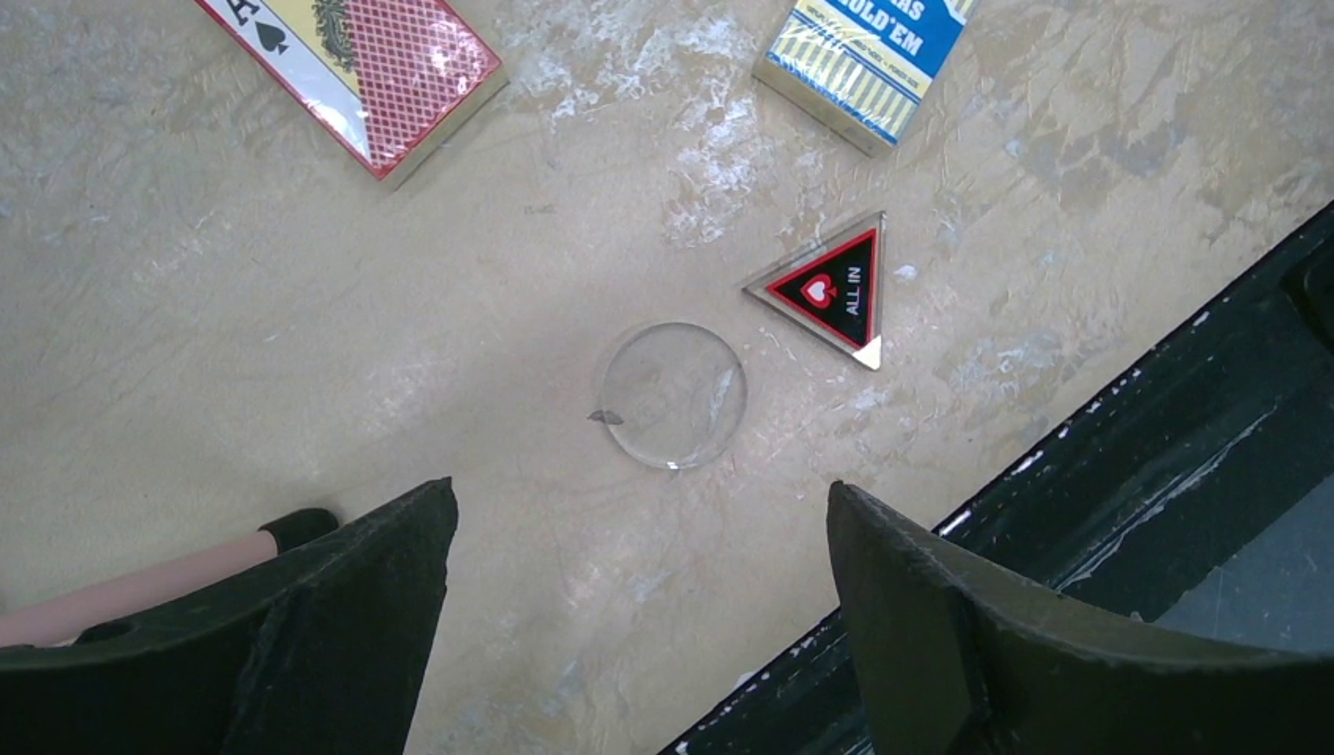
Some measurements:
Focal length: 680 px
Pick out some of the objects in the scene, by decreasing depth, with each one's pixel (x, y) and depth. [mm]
1. black plastic tray: [1191, 493], 334 mm
2. black triangular all-in button: [831, 288], 295 mm
3. clear round plastic disc: [674, 395], 293 mm
4. red playing card box: [390, 81], 247 mm

